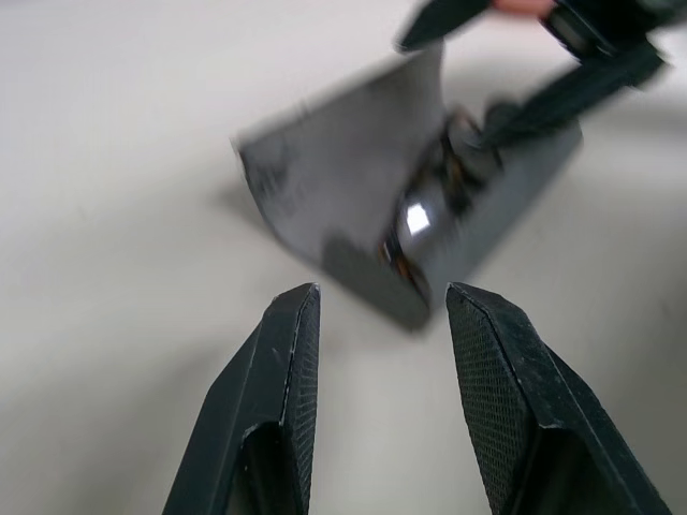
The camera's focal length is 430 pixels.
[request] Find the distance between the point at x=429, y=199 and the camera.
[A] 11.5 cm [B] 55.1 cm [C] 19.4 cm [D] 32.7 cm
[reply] [C]
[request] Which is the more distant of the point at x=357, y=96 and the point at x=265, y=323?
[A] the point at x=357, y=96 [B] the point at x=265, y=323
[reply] [A]
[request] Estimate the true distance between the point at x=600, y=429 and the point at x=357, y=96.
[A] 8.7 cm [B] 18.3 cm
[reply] [B]
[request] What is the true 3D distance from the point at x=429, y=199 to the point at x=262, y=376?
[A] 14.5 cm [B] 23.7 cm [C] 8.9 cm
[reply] [A]
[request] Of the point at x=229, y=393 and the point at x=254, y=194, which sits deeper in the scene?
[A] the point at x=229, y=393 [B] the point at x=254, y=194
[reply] [B]
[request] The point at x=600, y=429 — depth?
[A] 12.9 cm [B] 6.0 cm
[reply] [B]
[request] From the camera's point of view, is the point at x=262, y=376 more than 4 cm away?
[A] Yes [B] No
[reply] [A]
